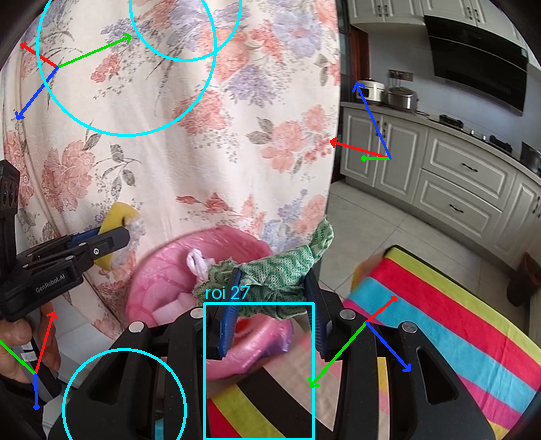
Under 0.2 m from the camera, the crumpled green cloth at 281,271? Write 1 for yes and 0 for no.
1
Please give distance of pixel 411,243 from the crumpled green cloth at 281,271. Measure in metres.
1.485 m
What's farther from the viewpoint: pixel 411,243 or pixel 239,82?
pixel 411,243
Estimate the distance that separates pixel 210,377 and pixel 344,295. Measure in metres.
0.939 m
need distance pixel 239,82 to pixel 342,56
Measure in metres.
1.979 m
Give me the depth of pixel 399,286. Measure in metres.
0.316 m
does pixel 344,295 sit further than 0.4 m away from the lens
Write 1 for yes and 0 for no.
1
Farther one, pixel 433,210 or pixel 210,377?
pixel 433,210
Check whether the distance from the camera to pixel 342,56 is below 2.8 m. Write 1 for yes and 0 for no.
1
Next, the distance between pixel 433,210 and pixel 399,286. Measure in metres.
1.386 m
